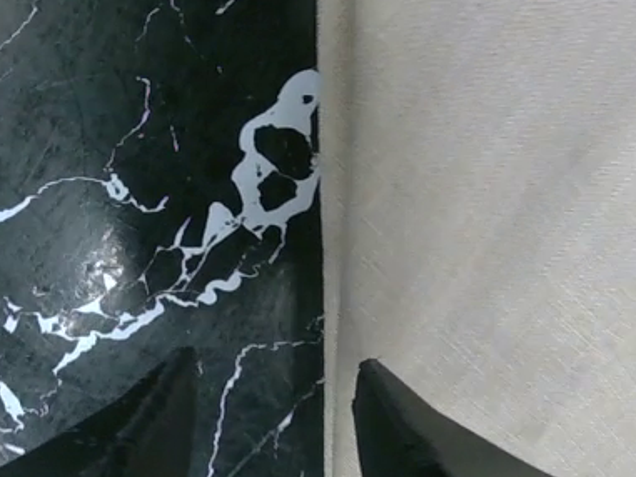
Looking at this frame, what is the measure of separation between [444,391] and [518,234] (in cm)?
5.3

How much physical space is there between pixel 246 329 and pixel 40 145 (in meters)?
0.072

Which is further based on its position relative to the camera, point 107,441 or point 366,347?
point 366,347

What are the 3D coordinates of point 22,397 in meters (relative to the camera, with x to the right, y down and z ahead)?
(-0.084, 0.045, 0.178)

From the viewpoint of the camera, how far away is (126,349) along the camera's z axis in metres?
0.178

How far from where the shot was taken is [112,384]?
181mm

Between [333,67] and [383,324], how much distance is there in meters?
0.073

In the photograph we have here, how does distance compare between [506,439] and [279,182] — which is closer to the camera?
[279,182]

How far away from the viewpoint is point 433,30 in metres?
0.164

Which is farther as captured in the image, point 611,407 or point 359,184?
point 611,407

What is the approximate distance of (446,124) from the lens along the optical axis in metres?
0.172

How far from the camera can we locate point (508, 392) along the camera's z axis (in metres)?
0.205

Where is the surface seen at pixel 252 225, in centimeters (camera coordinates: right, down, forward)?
(-1.7, -0.3, 17.2)

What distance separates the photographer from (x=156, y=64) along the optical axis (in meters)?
0.155

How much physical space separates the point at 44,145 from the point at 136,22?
37 mm

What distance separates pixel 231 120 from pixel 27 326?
78mm

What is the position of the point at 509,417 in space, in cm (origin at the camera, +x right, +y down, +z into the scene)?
(6.1, 5.7, 20.8)

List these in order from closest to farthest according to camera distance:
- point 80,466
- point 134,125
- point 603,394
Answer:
1. point 80,466
2. point 134,125
3. point 603,394

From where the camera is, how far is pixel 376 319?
0.617ft

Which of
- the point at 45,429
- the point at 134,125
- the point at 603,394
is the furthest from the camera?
the point at 603,394

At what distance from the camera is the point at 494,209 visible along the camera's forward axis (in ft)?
0.597

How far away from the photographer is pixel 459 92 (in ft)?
0.557

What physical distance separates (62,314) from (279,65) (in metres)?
0.087
